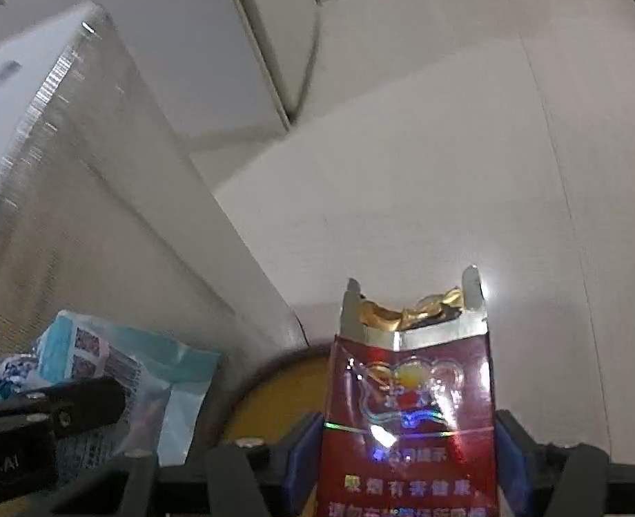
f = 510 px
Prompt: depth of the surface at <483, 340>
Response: 14 centimeters

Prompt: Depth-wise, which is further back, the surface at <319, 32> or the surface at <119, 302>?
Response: the surface at <319, 32>

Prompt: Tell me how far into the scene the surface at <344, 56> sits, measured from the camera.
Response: 151 centimeters

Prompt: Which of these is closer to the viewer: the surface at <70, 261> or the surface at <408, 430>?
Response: the surface at <408, 430>

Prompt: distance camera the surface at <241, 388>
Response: 46 centimeters

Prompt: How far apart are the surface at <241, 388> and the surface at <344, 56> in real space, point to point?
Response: 129 centimeters

